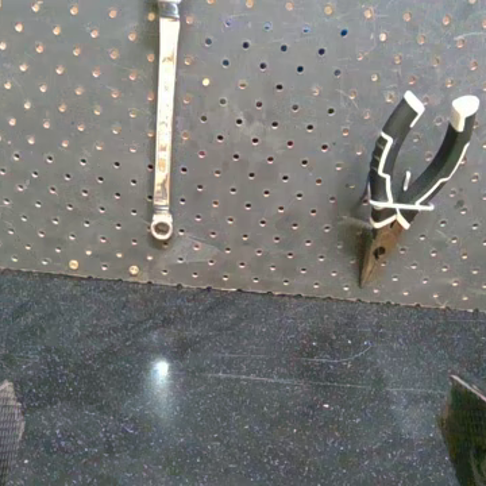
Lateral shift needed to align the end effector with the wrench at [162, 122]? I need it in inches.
It's 2.3 in left.
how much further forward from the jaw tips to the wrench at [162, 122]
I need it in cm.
The wrench at [162, 122] is 24.9 cm ahead.
